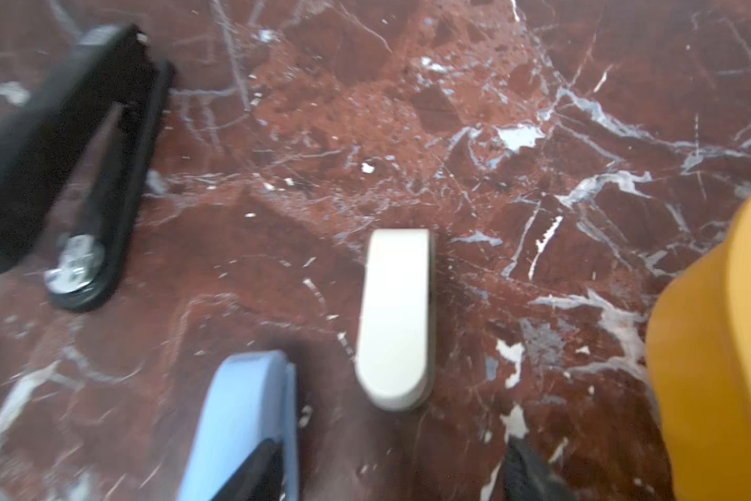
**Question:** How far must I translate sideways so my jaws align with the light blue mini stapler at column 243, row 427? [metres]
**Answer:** For the light blue mini stapler at column 243, row 427: 0.046 m left.

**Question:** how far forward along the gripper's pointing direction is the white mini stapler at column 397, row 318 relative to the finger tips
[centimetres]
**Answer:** Estimated 3.2 cm.

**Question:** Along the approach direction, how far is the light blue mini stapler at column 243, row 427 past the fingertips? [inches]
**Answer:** 0.7 in in the pointing direction.

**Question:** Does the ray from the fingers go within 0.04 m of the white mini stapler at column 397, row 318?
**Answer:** yes

